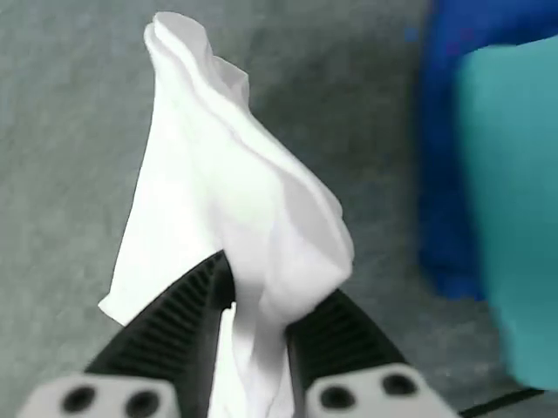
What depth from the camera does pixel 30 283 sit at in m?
0.289

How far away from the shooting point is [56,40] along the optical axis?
28.6cm

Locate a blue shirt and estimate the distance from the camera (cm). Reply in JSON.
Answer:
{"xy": [445, 174], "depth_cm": 18.2}

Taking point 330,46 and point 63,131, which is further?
point 63,131

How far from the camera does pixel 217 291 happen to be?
11.0 cm

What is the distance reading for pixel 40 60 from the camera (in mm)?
291

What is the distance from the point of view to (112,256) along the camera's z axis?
0.262 metres

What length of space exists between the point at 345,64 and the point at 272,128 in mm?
51

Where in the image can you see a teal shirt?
[514, 200]

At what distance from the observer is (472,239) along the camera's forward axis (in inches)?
6.92

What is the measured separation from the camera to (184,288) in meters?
0.105

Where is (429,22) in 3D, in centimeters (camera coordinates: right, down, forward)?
(7.6, -8.8, 19.4)

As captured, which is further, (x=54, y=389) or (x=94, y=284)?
(x=94, y=284)

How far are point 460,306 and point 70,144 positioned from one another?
26.4 centimetres

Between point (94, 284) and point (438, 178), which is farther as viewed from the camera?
point (94, 284)

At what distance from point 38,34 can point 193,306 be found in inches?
11.39

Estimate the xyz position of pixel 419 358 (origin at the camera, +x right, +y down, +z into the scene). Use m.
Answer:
(0.071, 0.075, 0.192)

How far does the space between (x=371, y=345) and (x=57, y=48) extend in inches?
11.88

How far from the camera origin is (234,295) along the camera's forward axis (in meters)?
0.121
